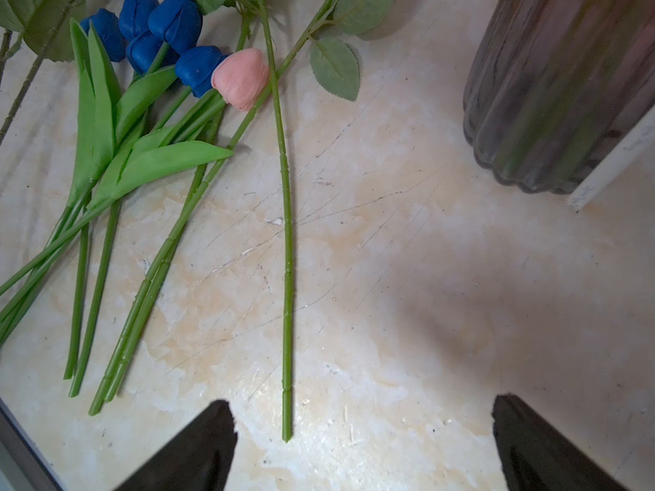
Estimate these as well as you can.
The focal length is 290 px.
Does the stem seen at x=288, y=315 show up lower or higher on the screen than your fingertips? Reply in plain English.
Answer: The stem seen at x=288, y=315 is higher in the photo.
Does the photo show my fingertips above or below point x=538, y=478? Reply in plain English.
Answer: In the photo, the fingertips are above point x=538, y=478.
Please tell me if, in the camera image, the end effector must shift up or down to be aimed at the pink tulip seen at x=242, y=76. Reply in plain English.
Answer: In the wrist camera image, pointing straight at the pink tulip seen at x=242, y=76 requires the gripper to move up.
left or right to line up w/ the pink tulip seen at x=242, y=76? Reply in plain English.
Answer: Aligning the TCP with the pink tulip seen at x=242, y=76 requires a shift to the left.
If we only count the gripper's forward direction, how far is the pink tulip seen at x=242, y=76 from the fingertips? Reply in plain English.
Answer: Counting only the direction the gripper points, the pink tulip seen at x=242, y=76 is ahead of the jaw tips by 0.192 metres.
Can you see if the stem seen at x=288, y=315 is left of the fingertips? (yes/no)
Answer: Yes.
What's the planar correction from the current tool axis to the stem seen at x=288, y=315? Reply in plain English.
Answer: The in-plane displacement from the gripper axis to the stem seen at x=288, y=315 amounts to 0.053 metres left and 0.039 metres down.
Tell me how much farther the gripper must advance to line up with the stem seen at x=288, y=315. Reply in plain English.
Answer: Only counting the approach direction, the stem seen at x=288, y=315 is forward of the fingertip plane by 0.103 metres.
